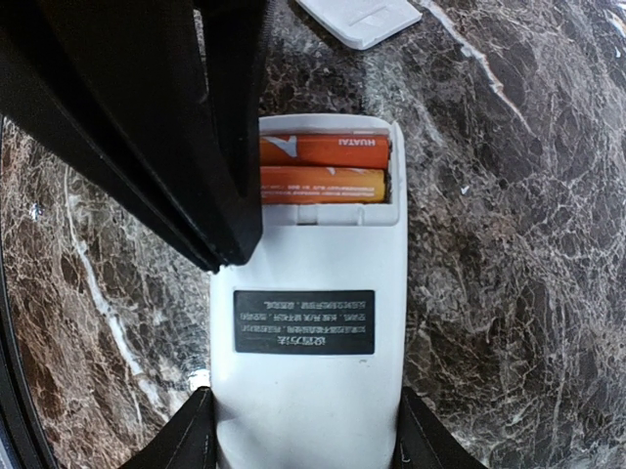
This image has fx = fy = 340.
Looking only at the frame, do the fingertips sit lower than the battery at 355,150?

Yes.

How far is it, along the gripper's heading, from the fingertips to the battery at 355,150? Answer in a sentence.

The remaining forward travel before the fingers are even with the battery at 355,150 is 3 cm.

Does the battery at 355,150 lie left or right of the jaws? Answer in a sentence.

To grasp the battery at 355,150, the jaws have to slide right.

